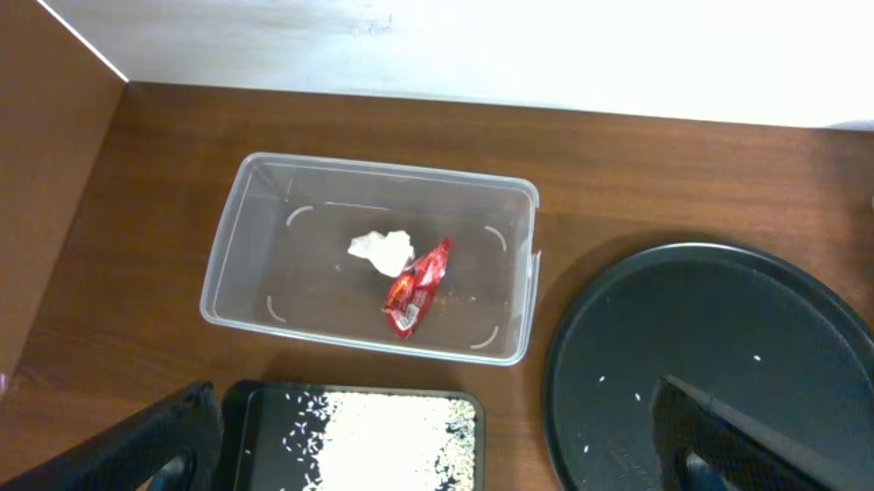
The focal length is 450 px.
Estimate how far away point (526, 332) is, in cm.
40.2
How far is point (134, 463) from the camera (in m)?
0.069
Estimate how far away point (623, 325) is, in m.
0.492
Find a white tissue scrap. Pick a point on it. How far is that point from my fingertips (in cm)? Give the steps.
Where the fingertips would meet: at (434, 402), depth ≈ 9.5 cm
White tissue scrap: at (387, 250), depth ≈ 49.9 cm
Forward = object depth − fingertip depth = 49.9 − 9.5 = 40.4 cm
Right of the fingertips ≈ -5.7 cm
Down from the fingertips ≈ -2.9 cm
Straight-line distance = √(forward² + right² + down²) = √(40.4² + (-5.7)² + (-2.9)²) = 40.9 cm
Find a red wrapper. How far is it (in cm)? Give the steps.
Location: (414, 288)
Edge pixels: (392, 325), (448, 240)
Span in the image = √((448 − 392)² + (325 − 240)²) = 102 px
True span ≈ 11.3 cm
Depth = focal length × true span ÷ span in the image = 450 × 11.3 ÷ 102 = 49.9 cm
